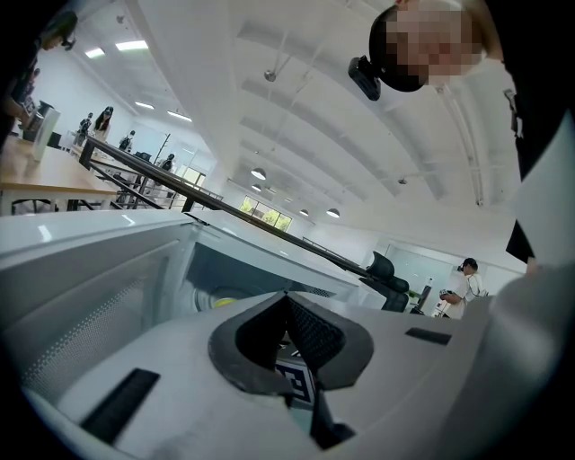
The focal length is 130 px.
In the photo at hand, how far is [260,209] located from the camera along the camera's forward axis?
6.584m

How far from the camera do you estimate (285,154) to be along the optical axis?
4.578 m

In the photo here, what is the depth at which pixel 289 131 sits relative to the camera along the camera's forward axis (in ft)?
11.538

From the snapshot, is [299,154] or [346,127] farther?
[299,154]

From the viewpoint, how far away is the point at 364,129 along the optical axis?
2474mm

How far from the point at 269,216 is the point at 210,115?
4.851m

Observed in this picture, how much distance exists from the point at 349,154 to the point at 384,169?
3.662 feet

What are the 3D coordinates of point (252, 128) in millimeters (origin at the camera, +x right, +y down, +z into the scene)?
(-1162, -3341, 3858)

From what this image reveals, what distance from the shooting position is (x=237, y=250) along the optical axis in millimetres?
185

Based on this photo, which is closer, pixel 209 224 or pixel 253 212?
pixel 209 224

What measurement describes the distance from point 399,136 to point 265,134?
3.833 meters

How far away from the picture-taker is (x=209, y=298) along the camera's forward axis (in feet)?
0.983

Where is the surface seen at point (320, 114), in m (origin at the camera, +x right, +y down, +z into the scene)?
(0.801, -2.734, 2.658)

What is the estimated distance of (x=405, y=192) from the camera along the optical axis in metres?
3.482

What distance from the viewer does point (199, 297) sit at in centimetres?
27.4

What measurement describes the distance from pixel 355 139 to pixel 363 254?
4.004m

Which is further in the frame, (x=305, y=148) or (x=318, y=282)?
(x=305, y=148)
